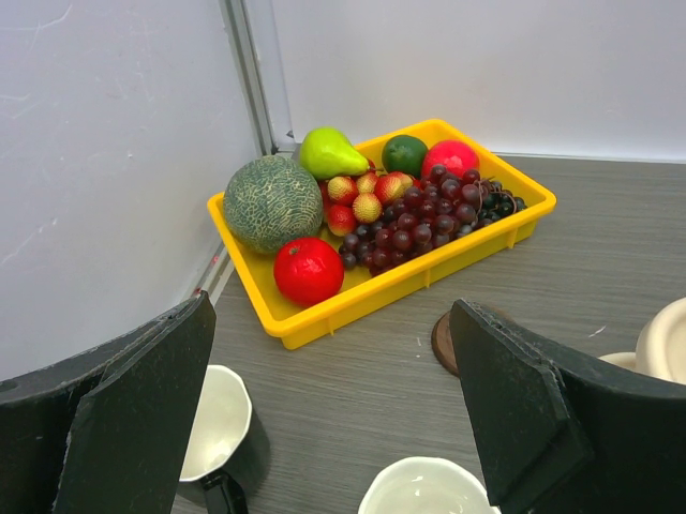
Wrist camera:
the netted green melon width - 11.1 cm
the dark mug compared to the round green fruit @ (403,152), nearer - the dark mug
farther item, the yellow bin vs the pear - the pear
